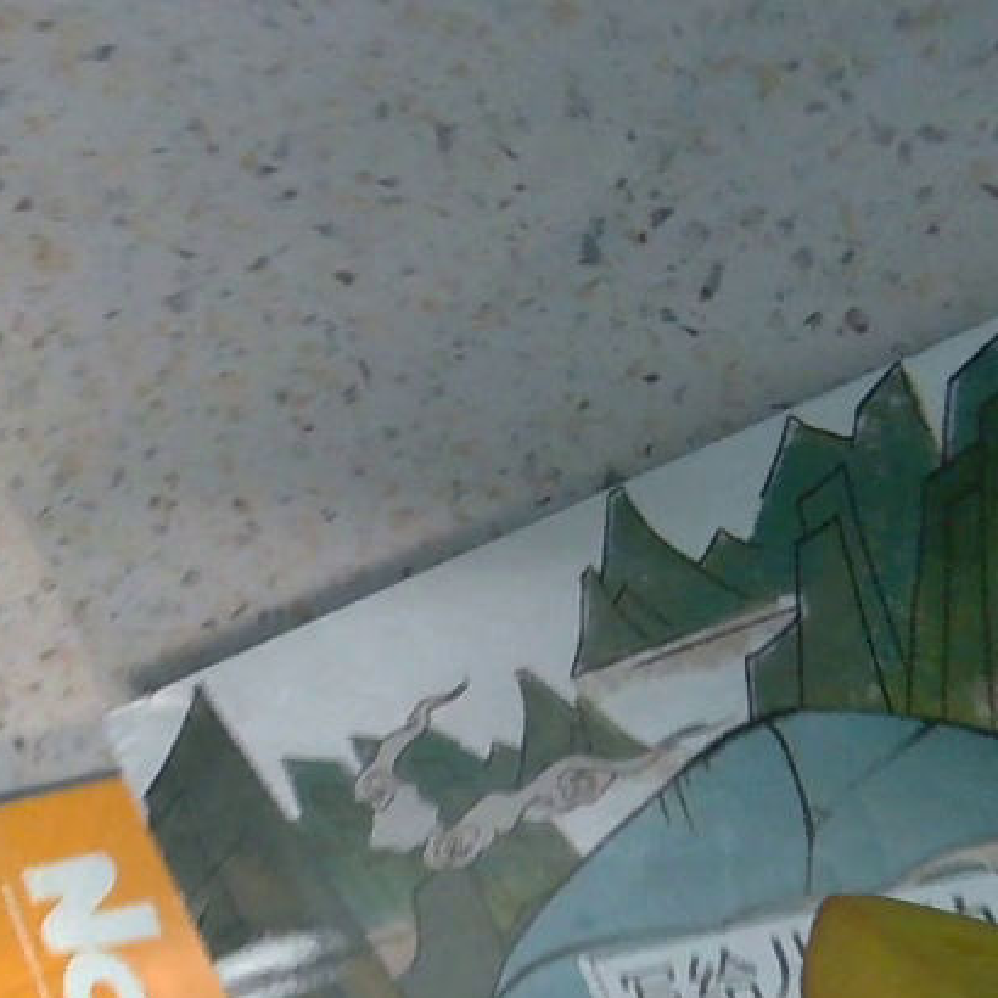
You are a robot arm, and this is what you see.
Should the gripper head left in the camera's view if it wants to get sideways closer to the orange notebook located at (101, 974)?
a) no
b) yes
b) yes
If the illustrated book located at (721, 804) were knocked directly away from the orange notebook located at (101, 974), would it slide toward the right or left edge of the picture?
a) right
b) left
a) right
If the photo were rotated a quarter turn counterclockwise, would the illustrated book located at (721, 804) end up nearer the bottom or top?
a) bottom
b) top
b) top
